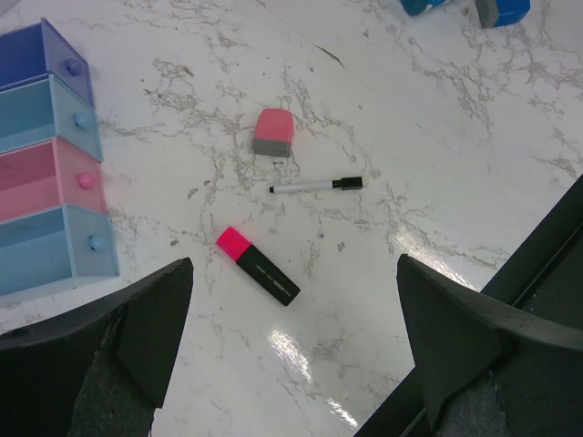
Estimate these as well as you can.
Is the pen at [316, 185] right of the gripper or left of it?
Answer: right
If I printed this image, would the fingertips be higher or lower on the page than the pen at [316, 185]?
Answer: lower
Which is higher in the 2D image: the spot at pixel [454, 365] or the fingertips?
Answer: the fingertips
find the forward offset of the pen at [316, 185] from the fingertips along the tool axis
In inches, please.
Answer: 8.2
